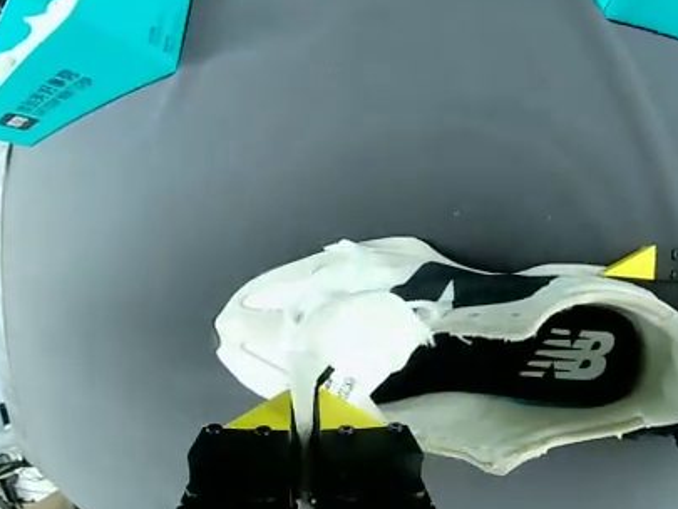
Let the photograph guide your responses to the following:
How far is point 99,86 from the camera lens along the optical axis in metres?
0.282

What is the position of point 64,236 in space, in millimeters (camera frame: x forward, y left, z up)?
(350, 346, 23)

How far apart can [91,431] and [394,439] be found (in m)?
0.473

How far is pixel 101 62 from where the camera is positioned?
9.52 inches

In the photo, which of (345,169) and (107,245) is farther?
(107,245)

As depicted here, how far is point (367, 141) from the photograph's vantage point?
9.39 inches

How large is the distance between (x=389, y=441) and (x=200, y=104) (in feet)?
0.996

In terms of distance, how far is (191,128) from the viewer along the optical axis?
0.284m

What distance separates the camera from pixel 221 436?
0.272 feet

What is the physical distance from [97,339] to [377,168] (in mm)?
351

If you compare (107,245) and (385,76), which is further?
(107,245)

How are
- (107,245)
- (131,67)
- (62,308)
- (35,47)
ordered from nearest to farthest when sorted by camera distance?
1. (35,47)
2. (131,67)
3. (107,245)
4. (62,308)

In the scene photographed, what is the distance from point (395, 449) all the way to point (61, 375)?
20.02 inches

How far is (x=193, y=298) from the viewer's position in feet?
0.928

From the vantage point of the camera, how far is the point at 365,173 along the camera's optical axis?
0.785ft

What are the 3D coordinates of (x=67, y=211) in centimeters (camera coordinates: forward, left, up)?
(34.8, 33.9, 5.5)

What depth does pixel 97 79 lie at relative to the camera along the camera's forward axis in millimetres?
269

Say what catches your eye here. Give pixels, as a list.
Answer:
- floppy tongue (352, 345)
